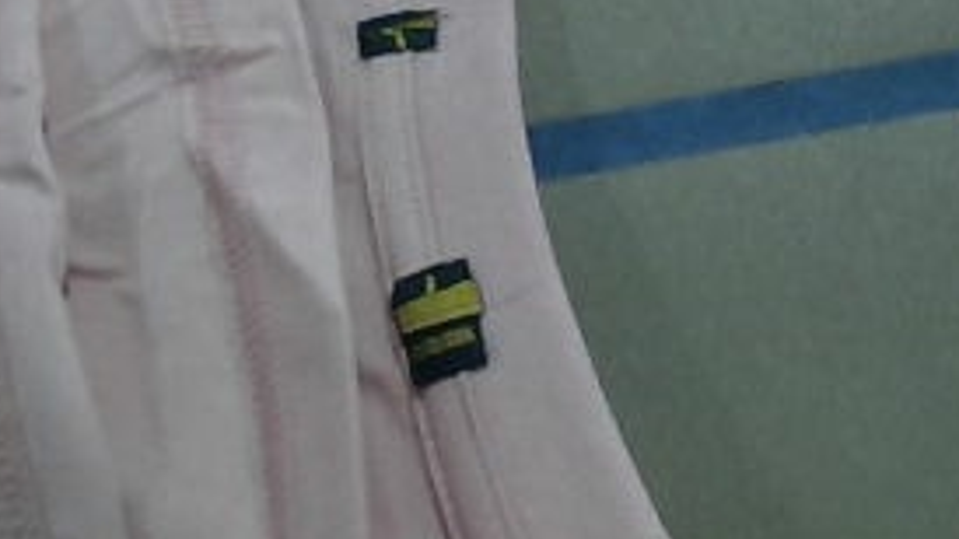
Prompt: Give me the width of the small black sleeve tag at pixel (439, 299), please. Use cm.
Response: 1.2 cm

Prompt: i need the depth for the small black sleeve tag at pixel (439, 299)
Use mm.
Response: 228 mm

